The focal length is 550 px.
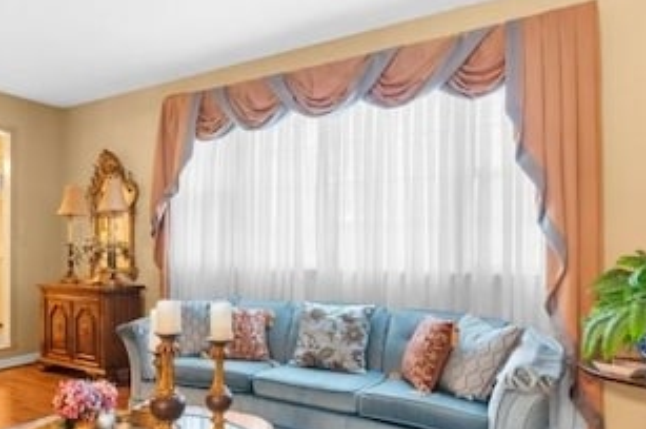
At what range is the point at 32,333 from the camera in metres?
5.11

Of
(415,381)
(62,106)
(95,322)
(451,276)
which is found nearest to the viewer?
(415,381)

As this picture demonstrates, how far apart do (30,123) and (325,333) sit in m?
3.81

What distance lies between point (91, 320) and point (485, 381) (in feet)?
10.5

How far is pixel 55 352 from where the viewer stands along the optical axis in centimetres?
461

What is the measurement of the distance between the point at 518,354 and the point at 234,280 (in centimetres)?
232

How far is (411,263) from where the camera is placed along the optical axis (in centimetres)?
372

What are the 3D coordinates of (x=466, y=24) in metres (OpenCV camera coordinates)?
(0.83, -1.16, 3.68)

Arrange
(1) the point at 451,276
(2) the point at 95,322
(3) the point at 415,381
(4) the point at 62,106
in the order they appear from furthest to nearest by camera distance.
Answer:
(4) the point at 62,106 > (2) the point at 95,322 > (1) the point at 451,276 > (3) the point at 415,381

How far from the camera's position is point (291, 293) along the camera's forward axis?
13.5 feet

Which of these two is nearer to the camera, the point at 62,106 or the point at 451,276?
the point at 451,276

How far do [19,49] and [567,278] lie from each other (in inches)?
156

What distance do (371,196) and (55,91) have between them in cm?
323

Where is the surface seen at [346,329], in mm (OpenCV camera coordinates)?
(113, 697, 3355)

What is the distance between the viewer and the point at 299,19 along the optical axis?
147 inches

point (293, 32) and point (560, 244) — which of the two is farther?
point (293, 32)

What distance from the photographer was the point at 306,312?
352 centimetres

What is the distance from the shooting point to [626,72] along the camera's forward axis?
10.9 ft

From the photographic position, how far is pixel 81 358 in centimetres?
445

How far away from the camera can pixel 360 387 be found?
9.58ft

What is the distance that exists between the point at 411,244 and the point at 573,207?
0.93 metres

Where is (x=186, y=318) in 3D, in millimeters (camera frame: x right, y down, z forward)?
(-950, 717, 3635)
